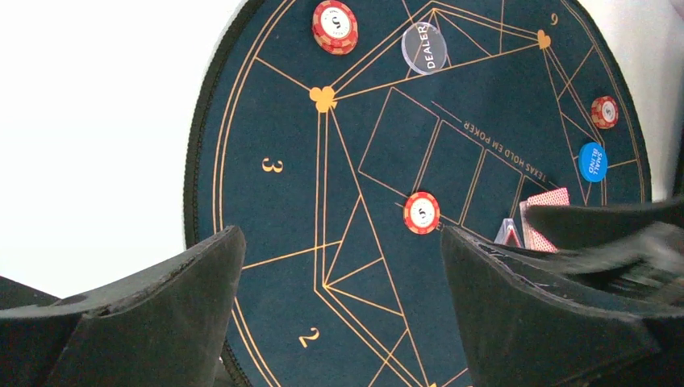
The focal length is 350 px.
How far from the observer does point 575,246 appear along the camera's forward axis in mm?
237

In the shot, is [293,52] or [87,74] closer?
[87,74]

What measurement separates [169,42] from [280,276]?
195mm

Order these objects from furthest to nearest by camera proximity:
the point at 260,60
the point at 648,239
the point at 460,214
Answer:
the point at 460,214 → the point at 260,60 → the point at 648,239

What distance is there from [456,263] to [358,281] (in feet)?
0.60

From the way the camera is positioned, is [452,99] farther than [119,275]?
Yes

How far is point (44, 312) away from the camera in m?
0.06

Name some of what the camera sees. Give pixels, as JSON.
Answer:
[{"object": "cards", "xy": [552, 198]}]

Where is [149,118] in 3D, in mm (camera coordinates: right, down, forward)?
(-139, -54, 245)

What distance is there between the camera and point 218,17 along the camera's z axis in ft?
0.87

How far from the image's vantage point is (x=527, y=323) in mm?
80

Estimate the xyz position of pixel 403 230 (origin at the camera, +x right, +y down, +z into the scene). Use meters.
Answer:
(0.055, 0.033, 0.323)

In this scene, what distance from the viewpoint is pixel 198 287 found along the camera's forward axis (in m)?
0.10

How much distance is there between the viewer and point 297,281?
28.1 centimetres

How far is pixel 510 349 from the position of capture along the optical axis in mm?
88

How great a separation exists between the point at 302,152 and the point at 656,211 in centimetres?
23.7

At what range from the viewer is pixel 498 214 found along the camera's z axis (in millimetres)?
371

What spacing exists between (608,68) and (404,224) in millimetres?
382
